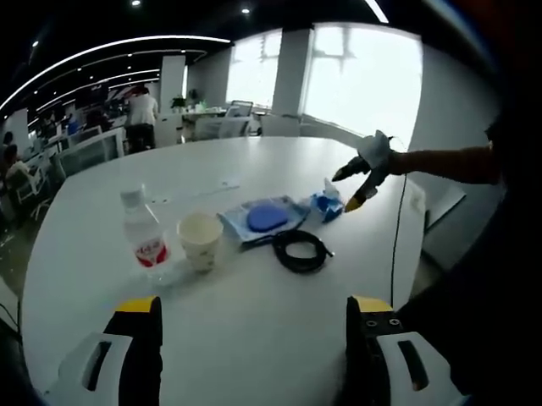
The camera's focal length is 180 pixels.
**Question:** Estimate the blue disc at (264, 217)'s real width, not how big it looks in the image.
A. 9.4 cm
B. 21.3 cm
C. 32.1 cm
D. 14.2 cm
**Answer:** A. 9.4 cm

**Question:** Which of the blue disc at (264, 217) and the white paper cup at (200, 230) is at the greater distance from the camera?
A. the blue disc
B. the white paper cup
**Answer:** A. the blue disc

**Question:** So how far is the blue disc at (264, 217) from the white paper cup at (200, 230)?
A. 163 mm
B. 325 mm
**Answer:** A. 163 mm

